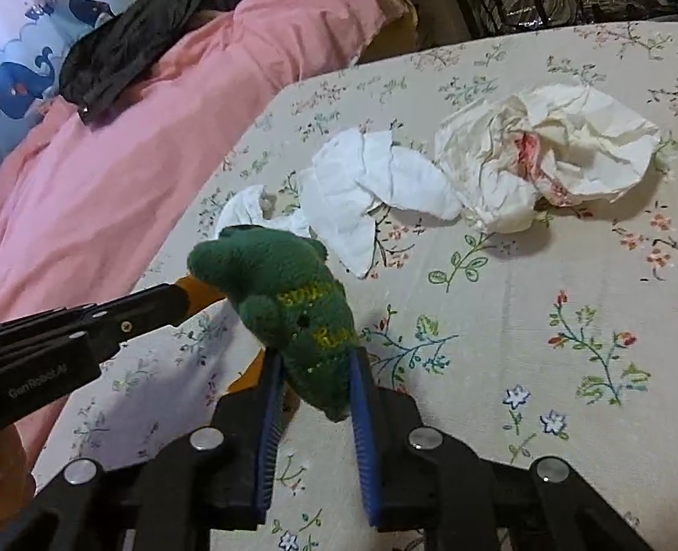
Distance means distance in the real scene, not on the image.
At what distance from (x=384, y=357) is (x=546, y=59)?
250 mm

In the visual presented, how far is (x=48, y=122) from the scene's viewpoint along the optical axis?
103.8 cm

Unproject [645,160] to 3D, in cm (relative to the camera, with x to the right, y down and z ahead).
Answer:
(13.7, -4.9, 14.2)

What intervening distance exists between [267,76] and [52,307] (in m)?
0.361

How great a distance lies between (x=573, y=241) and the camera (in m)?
0.167

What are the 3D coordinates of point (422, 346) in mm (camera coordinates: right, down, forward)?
(36, 31, 174)

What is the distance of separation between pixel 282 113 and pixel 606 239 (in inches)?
12.82

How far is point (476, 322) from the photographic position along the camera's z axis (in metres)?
0.169

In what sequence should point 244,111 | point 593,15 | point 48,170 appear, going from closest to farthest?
point 244,111
point 48,170
point 593,15

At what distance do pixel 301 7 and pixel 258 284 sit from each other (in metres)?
0.577

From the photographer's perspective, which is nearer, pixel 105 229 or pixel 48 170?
pixel 105 229

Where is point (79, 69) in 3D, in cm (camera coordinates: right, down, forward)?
(-81.9, -65.2, 100.5)

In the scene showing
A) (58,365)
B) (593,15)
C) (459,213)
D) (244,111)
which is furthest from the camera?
(593,15)

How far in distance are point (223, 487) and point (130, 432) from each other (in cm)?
19.3

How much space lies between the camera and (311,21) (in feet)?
1.670

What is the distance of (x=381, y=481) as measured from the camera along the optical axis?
0.070 meters

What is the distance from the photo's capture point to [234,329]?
0.771ft

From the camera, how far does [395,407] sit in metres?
0.091

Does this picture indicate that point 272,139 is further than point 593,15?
No

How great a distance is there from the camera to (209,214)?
0.332 meters

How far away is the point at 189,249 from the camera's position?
313 millimetres

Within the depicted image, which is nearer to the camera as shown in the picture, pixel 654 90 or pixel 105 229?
pixel 654 90

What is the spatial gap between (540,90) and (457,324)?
0.451 ft
